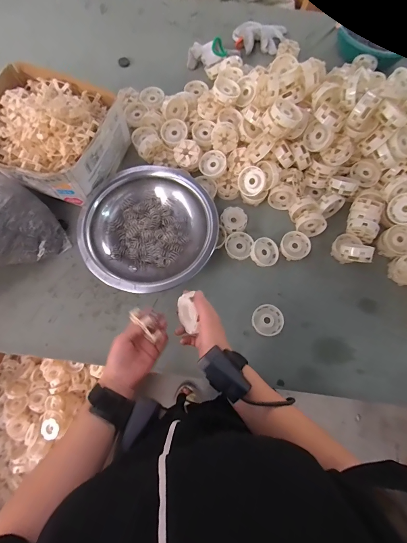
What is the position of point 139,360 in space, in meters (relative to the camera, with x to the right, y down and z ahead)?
(-0.100, 0.139, 0.446)

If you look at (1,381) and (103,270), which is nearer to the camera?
(103,270)

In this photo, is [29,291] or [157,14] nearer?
[29,291]

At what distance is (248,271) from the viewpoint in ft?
2.252

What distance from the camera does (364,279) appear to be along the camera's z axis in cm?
66.3

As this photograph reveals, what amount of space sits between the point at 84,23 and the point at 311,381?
4.052 ft

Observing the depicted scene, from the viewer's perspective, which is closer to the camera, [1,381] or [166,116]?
[166,116]

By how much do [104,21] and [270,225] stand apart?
0.868 metres

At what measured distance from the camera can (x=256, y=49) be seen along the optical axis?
0.891m

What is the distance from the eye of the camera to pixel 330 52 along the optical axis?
2.923ft

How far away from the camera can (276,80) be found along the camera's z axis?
2.089ft

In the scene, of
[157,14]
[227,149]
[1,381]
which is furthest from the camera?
[1,381]

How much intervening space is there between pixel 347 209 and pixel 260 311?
0.332m

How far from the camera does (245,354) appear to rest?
644mm

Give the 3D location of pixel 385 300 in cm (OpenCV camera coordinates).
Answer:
(40.4, 6.4, 63.4)

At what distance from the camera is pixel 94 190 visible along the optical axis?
2.217ft

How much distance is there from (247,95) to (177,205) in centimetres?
33.5

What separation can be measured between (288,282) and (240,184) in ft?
0.885

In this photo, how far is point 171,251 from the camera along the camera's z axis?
67.4cm

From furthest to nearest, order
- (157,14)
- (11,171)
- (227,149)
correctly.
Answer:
1. (157,14)
2. (227,149)
3. (11,171)

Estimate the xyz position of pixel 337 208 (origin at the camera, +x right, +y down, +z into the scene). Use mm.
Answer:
(332, -155, 707)

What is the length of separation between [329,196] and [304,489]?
602 millimetres

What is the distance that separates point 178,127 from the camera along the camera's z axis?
2.449ft
